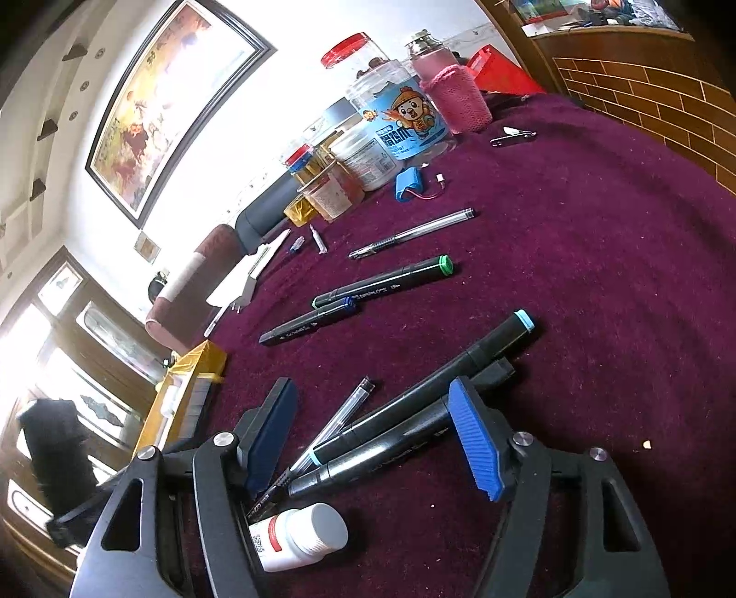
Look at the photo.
Question: Which is further into the scene, pixel 367,362 or the plush maroon cloth at 597,285?
Answer: pixel 367,362

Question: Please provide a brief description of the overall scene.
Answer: A tilted view shows a room in which a table is covered with a dark purple cloth, with several pens and markers lying on it. Jars and other containers stand towards the back of the table, and a large framed picture hangs on the white wall. The two jaws of a gripper are visible in the foreground near a small white bottle.

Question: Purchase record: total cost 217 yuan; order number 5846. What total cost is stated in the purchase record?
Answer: 217 yuan

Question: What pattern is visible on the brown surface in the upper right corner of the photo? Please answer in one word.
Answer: Brick

Question: Give the depth of pixel 430,349 relative to the camera. Report lengths in mm. A rough figure will do. Leave out the unit.
Answer: 171

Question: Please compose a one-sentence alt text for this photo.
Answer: A gripper reaches over markers and pens on a purple tablecloth, with jars and a framed picture in the background.

Question: Please tell me the depth of pixel 558,186 as seen from the camera. Report lengths in mm. A rough figure will do. Leave out the unit.
Answer: 177

Question: Is the white bottle at 294,536 less than 220 millimetres out from the lens?
Answer: Yep.

